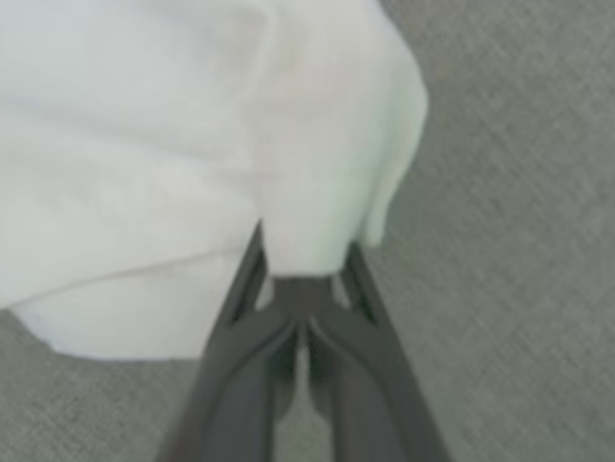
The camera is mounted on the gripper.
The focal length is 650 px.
the point at (515, 50) camera distance (centimeters) = 16.3
the point at (483, 169) camera distance (centimeters) = 16.4
the point at (396, 399) camera distance (centimeters) = 7.0
the point at (150, 386) camera distance (centimeters) = 15.8
the point at (142, 256) camera distance (centimeters) = 13.2
